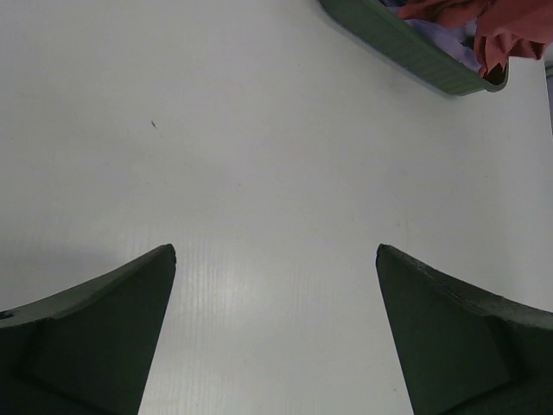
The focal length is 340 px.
How far sideways must you move the gripper to be aligned with the cloth located at (513,28)?

Just about 26.6 centimeters to the right.

What forward distance along the gripper's pointing direction separates the fingertips from the cloth located at (513,28)?

Around 32.0 centimeters forward.

